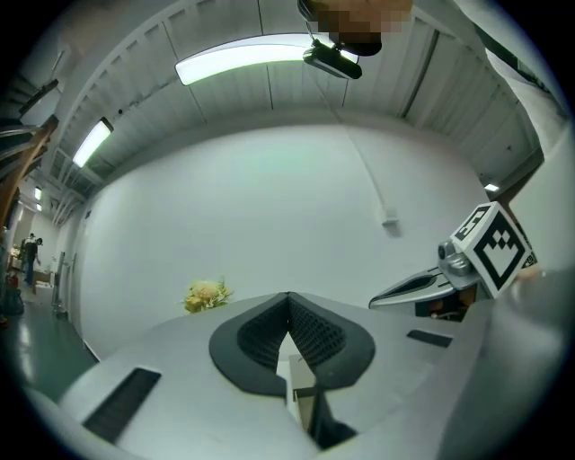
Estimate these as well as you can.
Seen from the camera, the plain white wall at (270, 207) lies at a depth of 669 millimetres.
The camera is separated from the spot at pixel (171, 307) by 510 millimetres.
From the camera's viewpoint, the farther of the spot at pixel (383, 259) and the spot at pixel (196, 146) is the spot at pixel (196, 146).
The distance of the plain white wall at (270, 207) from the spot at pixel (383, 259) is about 592 millimetres.
